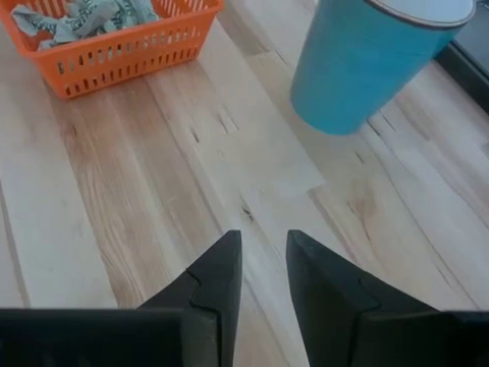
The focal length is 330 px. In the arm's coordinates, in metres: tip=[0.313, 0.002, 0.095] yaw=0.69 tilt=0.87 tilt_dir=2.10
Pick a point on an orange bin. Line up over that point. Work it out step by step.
Orange bin: at (84, 65)
Spot straight below the gripper: (217, 300)
Offset right in the picture ≈ -0.105 m
Offset up in the picture ≈ 0.150 m
Picture right, in the arm's axes = (cos(yaw), sin(yaw)) = (cos(0.69), sin(0.69)) = (0.771, 0.637)
Picture up, in the arm's axes = (-sin(yaw), cos(yaw)) = (-0.637, 0.771)
Move = offset right × picture right + offset up × picture up = -0.105 × (0.771, 0.637) + 0.150 × (-0.637, 0.771) = (-0.177, 0.049) m
Goal = tip + move = (0.313, 0.002) + (-0.177, 0.049) = (0.136, 0.051) m
Length of the move = √((-0.177)² + 0.049²) = 0.184 m
Lined up already (within 0.02 m)? 0.184 ≥ 0.02, so no
